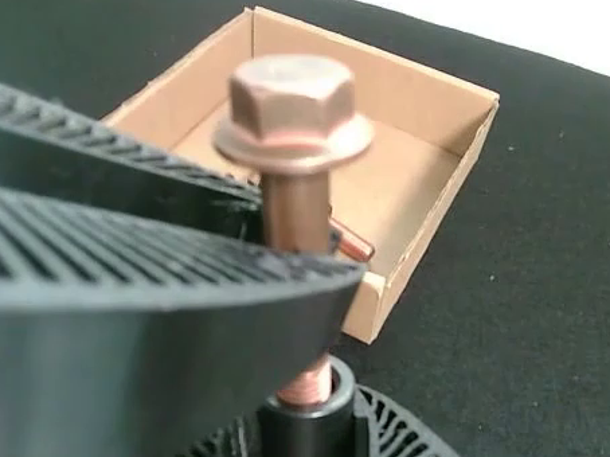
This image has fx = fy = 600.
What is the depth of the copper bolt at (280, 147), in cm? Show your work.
Actual size ≈ 1.6 cm
Opposite edges: (216, 129), (338, 163)
Size in the image = √((338 - 216)² + (163 - 129)²) = 127 px
Depth = focal length × actual size / size in the image = 600 × 1.6 / 127 = 7.6 cm
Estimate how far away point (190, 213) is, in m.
0.10
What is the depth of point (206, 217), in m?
0.10
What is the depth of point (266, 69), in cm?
7.0
